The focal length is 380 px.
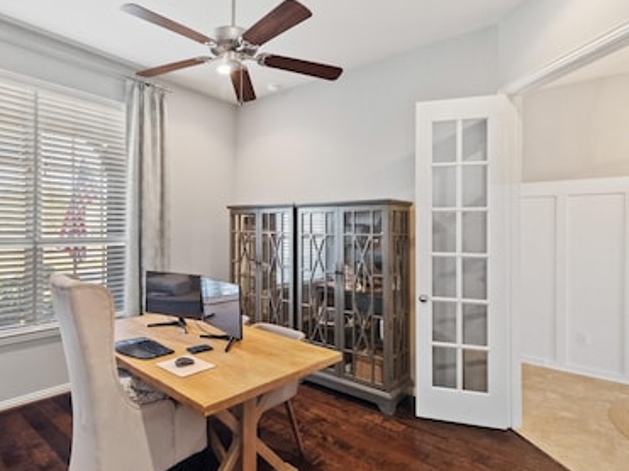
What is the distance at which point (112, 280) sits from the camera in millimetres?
3277

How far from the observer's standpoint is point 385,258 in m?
2.95

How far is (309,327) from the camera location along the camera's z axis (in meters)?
3.36

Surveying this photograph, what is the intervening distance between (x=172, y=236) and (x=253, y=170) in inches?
47.3

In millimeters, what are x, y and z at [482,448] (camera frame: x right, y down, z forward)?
(1013, 1326, 2581)

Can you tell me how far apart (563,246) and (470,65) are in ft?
6.65

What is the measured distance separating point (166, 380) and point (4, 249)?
2.01 metres

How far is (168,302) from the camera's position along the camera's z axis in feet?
8.02

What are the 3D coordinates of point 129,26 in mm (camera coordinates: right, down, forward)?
(-1371, -1535, 2636)

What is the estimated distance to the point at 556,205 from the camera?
3.98 metres

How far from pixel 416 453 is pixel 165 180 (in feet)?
9.59

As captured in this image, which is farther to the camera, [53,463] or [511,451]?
[511,451]

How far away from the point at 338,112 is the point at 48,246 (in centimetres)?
280

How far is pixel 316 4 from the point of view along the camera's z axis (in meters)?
2.52

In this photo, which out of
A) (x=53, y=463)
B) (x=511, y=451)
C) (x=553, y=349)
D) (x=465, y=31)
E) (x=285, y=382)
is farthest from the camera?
(x=553, y=349)

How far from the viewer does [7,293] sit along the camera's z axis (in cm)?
262

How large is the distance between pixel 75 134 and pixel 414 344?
3.29 meters

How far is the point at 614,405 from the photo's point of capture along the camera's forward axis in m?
3.23

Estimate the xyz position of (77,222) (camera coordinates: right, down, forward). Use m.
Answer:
(-2.01, -0.11, 3.00)

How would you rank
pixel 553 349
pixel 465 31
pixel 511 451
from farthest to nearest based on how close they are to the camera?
1. pixel 553 349
2. pixel 465 31
3. pixel 511 451

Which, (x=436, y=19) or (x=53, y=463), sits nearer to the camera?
(x=53, y=463)

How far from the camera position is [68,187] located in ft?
9.65

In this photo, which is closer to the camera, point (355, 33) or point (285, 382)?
point (285, 382)
